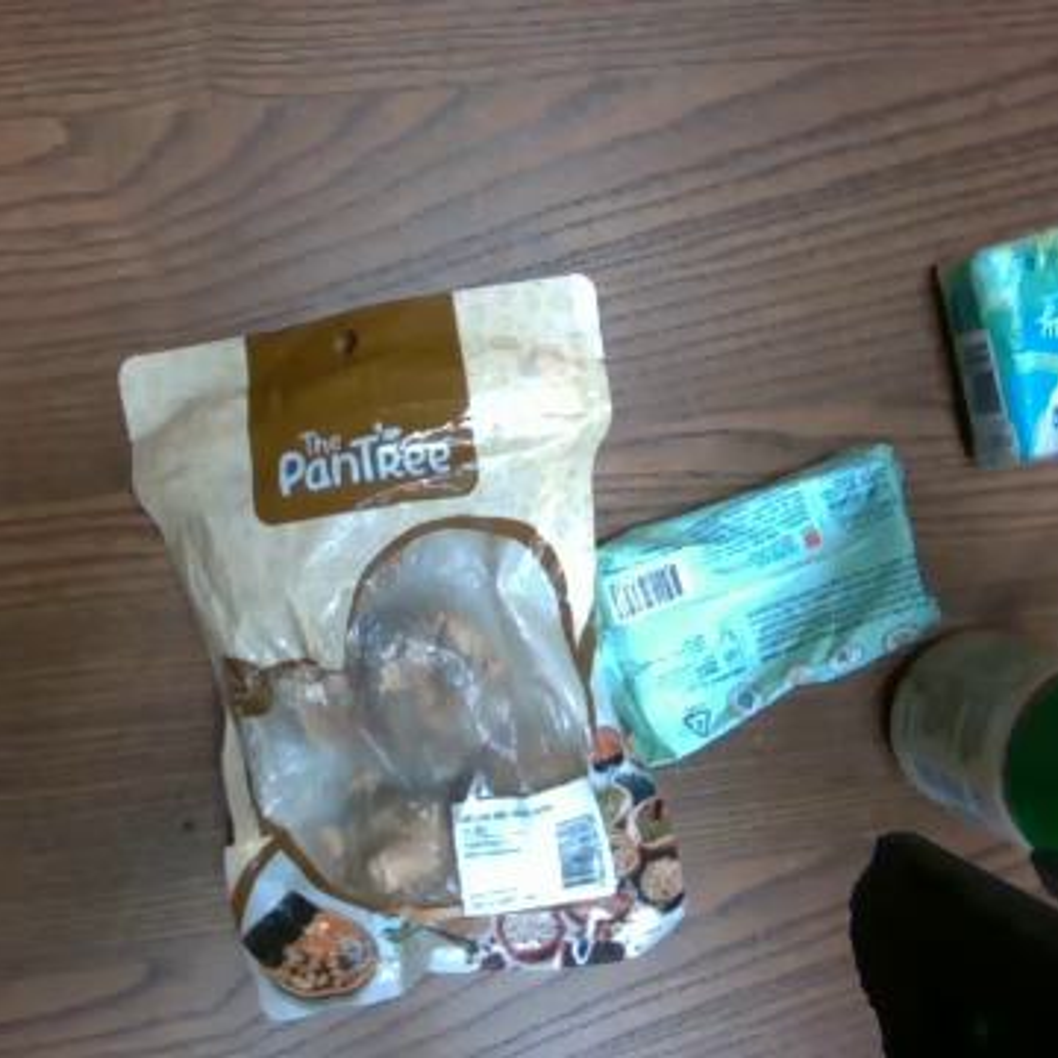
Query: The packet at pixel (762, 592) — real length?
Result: approximately 11 cm
